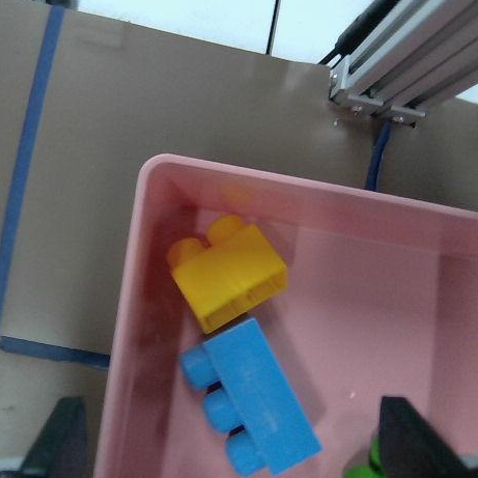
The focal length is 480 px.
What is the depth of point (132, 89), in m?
0.346
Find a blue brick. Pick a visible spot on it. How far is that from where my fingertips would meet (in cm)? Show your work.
Where the fingertips would meet: at (235, 403), depth ≈ 16.0 cm
Blue brick: at (254, 399), depth ≈ 30.2 cm
Ahead = object depth − fingertip depth = 30.2 − 16.0 = 14.2 cm
Right of the fingertips ≈ 2.3 cm
Down from the fingertips ≈ 4.9 cm
Total distance = √(ahead² + right² + down²) = √(14.2² + 2.3² + 4.9²) = 15.2 cm
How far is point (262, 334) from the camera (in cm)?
30.6
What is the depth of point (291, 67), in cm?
35.6
